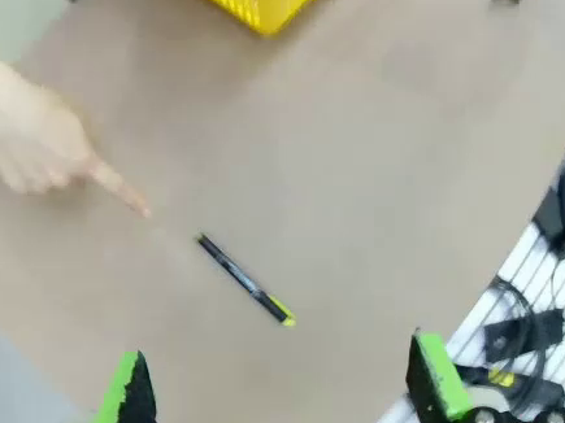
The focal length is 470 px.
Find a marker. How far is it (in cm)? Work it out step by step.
Location: (277, 309)
Endpoints: (199, 237), (294, 325)
Size in pixels = √((294 − 199)² + (325 − 237)²) = 129 px
Real size ≈ 13.4 cm
Distance from the camera = focal length × real size ÷ size in pixels = 470 × 13.4 ÷ 129 = 48.8 cm
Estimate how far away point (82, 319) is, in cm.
47.2
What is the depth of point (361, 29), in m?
0.516
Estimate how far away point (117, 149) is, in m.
0.494
